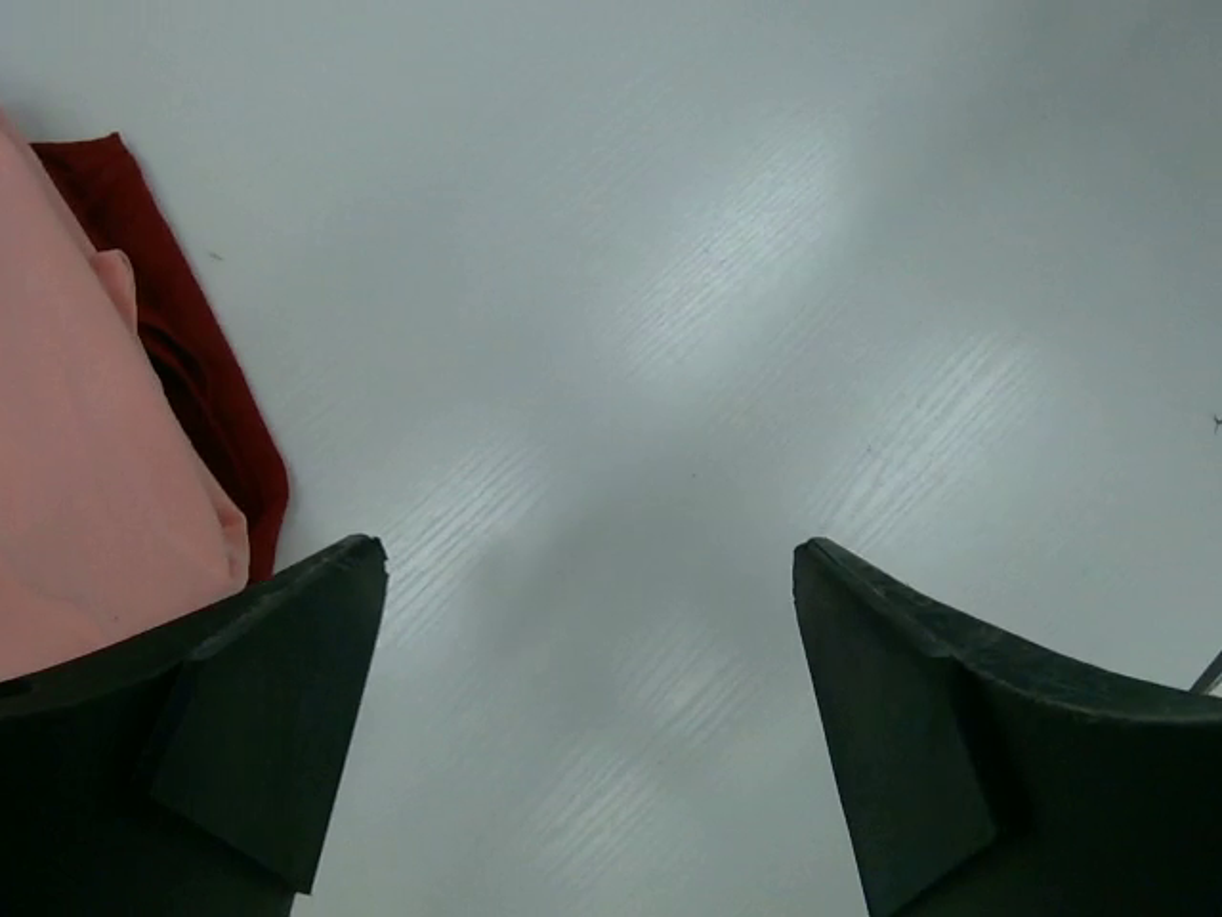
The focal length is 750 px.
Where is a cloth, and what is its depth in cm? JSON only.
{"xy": [96, 172], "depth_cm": 30.8}
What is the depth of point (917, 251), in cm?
35.3
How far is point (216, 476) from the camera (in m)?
0.295
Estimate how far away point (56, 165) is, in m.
0.306
